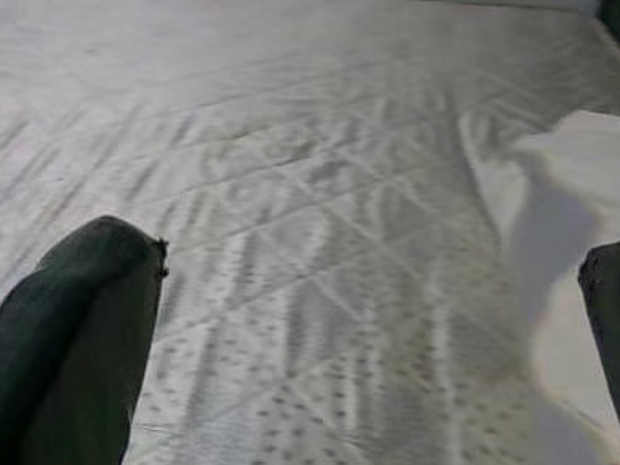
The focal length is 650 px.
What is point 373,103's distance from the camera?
0.964 metres

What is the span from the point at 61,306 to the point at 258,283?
56.9 centimetres

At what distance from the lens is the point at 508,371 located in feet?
1.877

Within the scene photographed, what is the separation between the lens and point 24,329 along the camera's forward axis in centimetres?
6.7

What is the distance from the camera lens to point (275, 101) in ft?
3.122

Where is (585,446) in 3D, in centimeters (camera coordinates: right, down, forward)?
(16.3, 12.7, 38.6)

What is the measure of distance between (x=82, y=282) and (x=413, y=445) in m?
0.468

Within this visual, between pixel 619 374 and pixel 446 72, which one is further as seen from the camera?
pixel 446 72

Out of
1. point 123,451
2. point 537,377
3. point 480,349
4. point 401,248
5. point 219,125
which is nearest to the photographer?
point 123,451

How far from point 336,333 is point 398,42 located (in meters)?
0.726

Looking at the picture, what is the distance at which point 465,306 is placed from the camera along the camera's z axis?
0.634 m

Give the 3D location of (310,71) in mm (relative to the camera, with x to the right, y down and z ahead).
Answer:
(1, -257, 1047)

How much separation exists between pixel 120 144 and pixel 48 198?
0.440 feet

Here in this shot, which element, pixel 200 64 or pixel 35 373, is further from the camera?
pixel 200 64

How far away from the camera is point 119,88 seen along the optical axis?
95.9 centimetres

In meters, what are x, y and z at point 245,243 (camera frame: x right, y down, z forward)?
(-0.068, 0.012, 0.687)

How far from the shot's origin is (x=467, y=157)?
2.816ft

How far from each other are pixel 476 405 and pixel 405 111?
52.0 centimetres

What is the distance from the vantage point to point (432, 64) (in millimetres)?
1089

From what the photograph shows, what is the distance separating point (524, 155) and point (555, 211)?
0.119 m

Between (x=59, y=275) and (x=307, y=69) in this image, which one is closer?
(x=59, y=275)

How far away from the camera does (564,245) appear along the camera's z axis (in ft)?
1.703

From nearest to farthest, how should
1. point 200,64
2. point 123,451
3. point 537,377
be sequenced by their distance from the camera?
point 123,451, point 537,377, point 200,64
